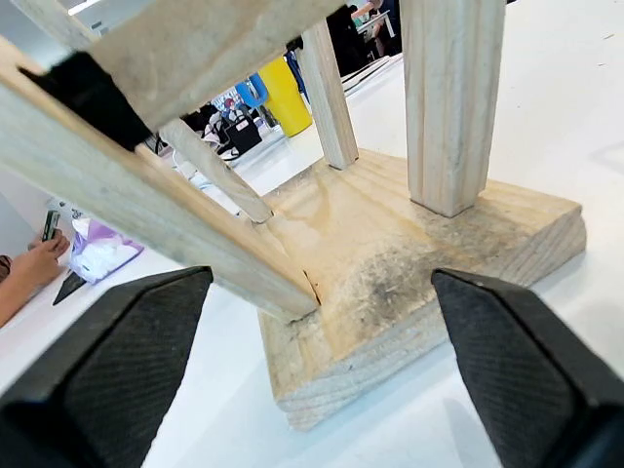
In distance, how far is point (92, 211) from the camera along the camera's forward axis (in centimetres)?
9.1

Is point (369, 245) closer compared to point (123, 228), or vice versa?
point (123, 228)

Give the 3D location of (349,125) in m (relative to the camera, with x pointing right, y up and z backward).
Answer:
(0.029, 0.118, -0.268)

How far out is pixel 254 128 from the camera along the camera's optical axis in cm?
79.7

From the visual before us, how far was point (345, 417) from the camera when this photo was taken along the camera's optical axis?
120 millimetres

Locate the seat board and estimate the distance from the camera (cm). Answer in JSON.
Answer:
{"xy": [390, 245], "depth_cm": 15.5}

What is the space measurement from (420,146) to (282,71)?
550mm

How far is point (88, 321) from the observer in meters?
0.058

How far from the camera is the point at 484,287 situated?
7.0 cm

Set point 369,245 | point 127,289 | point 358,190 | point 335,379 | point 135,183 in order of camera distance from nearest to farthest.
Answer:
point 127,289 → point 135,183 → point 335,379 → point 369,245 → point 358,190

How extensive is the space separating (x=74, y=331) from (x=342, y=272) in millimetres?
117

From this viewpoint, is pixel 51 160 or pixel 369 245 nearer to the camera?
pixel 51 160

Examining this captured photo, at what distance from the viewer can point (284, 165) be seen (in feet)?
1.555

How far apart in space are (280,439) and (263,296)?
60 mm

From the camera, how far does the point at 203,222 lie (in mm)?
105

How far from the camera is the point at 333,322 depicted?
0.132 metres

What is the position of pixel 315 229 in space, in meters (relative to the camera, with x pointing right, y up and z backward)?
(-0.002, 0.018, -0.209)

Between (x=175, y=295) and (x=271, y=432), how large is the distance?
8.6 centimetres
